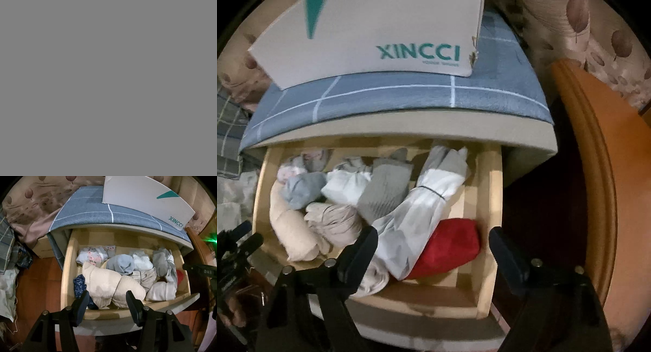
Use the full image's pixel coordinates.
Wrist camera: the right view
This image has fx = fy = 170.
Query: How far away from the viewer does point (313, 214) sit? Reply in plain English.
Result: It's roughly 220 millimeters from the lens.
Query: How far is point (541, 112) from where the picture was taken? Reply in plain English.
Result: It's about 110 millimeters away.
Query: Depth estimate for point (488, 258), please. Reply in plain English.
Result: 174 millimeters.
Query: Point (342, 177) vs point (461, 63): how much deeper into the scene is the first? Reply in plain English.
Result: by 131 millimeters
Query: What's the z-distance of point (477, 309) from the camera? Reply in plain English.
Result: It's 162 millimeters away.
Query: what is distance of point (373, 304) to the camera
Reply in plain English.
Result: Looks like 176 millimeters.
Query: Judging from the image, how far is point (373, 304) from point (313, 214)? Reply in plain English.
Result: Around 169 millimeters.
